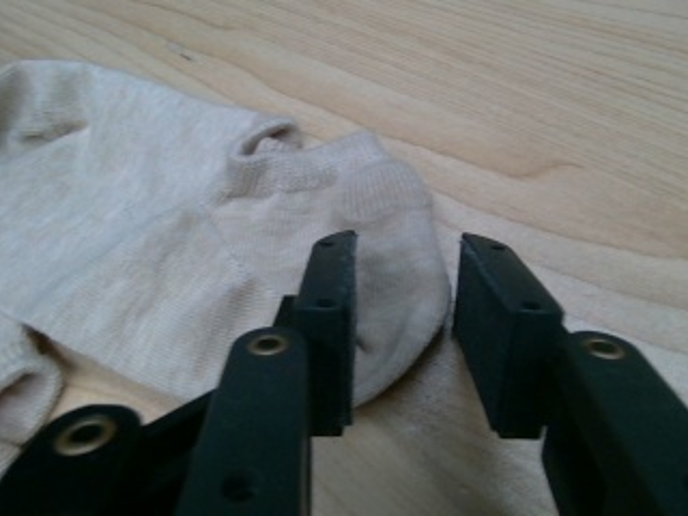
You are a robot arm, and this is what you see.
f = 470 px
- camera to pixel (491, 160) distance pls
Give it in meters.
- 0.132 m or so.
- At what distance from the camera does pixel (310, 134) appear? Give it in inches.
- The camera is 5.8 in from pixel (310, 134).
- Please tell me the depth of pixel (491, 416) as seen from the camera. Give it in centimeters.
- It's 7.6 cm away.
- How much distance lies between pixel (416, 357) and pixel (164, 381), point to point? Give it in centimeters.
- Roughly 4.9 cm in a straight line.
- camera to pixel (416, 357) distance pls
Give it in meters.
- I'd say 0.090 m.
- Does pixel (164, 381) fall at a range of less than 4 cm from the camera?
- No.
